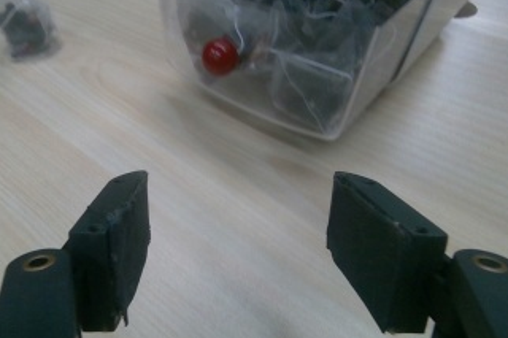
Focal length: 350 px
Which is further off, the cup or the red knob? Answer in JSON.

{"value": "cup"}

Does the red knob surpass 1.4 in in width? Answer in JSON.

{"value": false}

